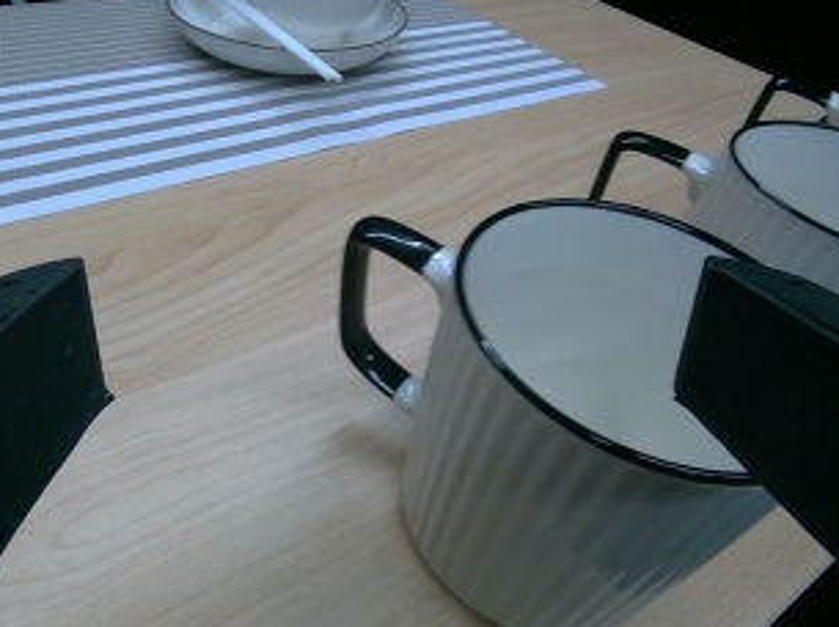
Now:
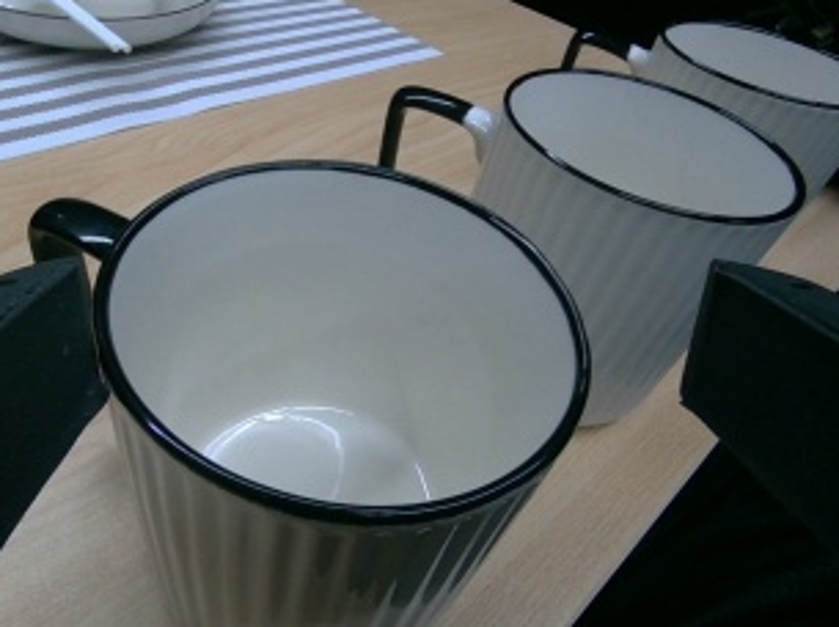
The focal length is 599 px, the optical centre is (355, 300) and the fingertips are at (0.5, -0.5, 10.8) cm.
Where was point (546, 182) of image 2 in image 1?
[776, 227]
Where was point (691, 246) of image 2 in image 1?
out of view
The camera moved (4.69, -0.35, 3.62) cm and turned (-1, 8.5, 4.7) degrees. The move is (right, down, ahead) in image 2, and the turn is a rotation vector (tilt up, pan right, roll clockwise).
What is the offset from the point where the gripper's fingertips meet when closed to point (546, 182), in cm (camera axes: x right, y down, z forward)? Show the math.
Match in image 1: (776, 227)
Lens distortion: small
With the camera's turn undone = (776, 227) rotated by (1, -8.5, -4.7) degrees = (649, 195)
Parallax in x = 649 - 546 = 103 px
Pixels from centre = 649 - 355 = 294 px
Depth = (focal length · move right - pixels from centre · move ahead) / parallax = (599 · 4.69 - 294 · 3.62) / 103 = (2809.31 - 1064.28) / 103 = 1745.03 / 103 = 16.9 cm
Right of the camera = (x - centre x) · depth / focal length = (546 - 355) · 16.9 / 599 = 5.4 cm
Down from the camera = (y - centre y) · depth / focal length = (182 - 300) · 16.9 / 599 = -3.3 cm
From the fingertips = (right, down, depth) - fingertips = (5.4, -3.3, 16.9) - (0.5, -0.5, 10.8) = (4.9, -2.8, 6.1) cm
Between the fingers? no
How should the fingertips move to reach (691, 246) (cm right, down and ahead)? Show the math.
Match in image 1: out of view, so can't triangulate
Depth ≈ 15.1 cm
Right of the camera = (x - centre x) · depth / focal length = (691 - 355) · 15.1 / 599 = 8.5 cm
Down from the camera = (y - centre y) · depth / focal length = (246 - 300) · 15.1 / 599 = -1.4 cm
From the fingertips = (right, down, depth) - fingertips = (8.5, -1.4, 15.1) - (0.5, -0.5, 10.8) = (8.0, -0.9, 4.3) cm
Between the fingers? no
